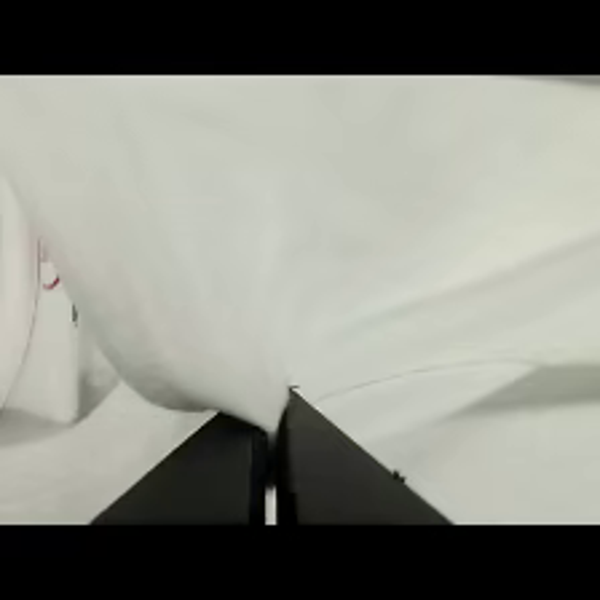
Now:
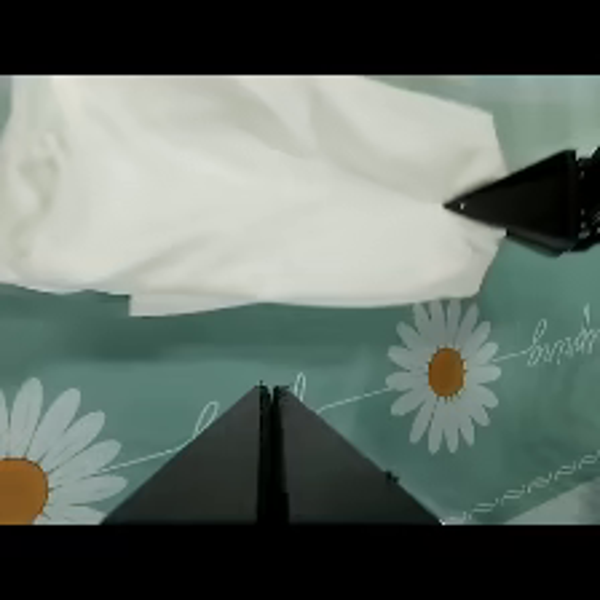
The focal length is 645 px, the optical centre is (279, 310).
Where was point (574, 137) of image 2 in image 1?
out of view
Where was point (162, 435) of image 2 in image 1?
out of view
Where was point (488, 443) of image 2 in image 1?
out of view
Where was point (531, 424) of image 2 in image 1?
out of view
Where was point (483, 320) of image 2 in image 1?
out of view
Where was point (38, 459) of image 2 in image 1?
out of view
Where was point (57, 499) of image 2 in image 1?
out of view
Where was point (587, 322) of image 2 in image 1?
out of view
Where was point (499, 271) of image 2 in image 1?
out of view
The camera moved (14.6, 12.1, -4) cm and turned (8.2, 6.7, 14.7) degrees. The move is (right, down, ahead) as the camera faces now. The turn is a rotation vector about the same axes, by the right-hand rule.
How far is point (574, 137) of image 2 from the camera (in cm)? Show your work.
Match in image 1: out of view, so can't triangulate
Estimated depth: about 56.6 cm
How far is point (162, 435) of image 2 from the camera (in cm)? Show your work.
Match in image 1: out of view, so can't triangulate
Estimated depth: about 36.4 cm
